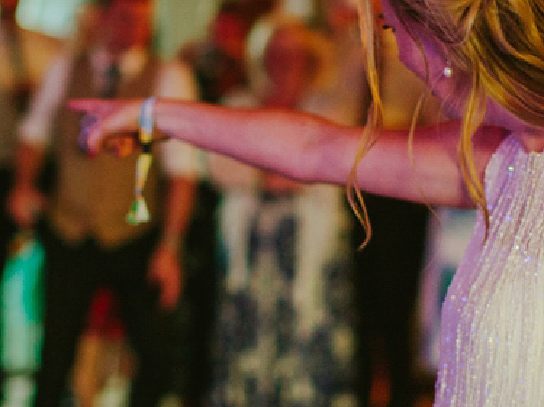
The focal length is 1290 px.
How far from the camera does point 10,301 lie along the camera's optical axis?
23.5ft

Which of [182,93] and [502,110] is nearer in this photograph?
[502,110]

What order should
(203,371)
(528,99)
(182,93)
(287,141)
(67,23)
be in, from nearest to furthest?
(528,99), (287,141), (182,93), (203,371), (67,23)

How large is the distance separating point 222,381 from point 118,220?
638 mm

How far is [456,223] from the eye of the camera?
5.05 m

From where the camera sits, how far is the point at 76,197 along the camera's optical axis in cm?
416

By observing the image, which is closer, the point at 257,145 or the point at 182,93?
the point at 257,145

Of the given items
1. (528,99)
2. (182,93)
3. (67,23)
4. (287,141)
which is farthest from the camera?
(67,23)

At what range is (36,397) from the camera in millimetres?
4195

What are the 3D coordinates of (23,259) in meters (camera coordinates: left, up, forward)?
(1.22, -0.28, 6.44)

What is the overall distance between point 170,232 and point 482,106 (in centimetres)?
287

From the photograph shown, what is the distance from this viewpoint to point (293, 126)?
172 cm

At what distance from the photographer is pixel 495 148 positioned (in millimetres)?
1540

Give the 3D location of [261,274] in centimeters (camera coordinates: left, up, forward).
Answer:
(3, -23, 417)

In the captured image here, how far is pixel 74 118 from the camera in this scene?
13.7 feet

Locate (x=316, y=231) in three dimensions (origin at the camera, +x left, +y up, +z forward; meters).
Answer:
(-0.14, -0.09, 4.11)

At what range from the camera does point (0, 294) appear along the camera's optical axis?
5.49 m

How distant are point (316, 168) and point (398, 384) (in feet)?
10.4

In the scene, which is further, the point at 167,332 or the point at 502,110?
the point at 167,332

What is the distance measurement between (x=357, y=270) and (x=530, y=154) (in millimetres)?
3332

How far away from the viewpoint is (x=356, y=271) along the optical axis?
470 centimetres

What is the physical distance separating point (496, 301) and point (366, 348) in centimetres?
343

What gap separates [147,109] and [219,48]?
3399 millimetres
